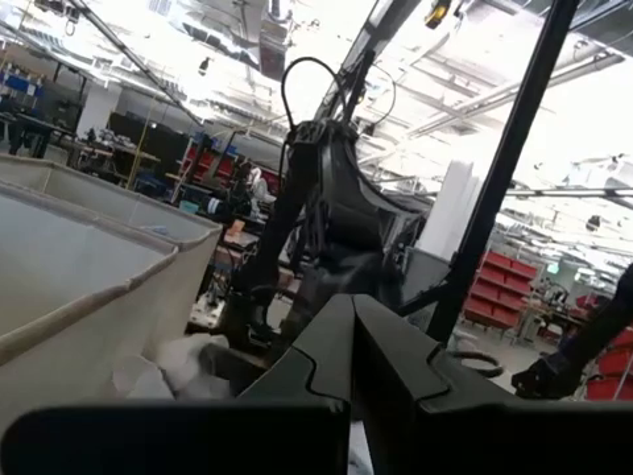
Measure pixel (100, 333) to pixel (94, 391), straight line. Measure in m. About 0.040 m, straight-line.
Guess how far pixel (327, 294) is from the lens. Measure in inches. I'd estimate 15.8 in.
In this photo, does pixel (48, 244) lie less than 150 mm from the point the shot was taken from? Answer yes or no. no
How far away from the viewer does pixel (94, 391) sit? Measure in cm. 23.9 cm or so.
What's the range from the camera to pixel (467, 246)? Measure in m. I'd estimate 0.788 m.
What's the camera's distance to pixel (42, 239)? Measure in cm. Its depth is about 36.8 cm.
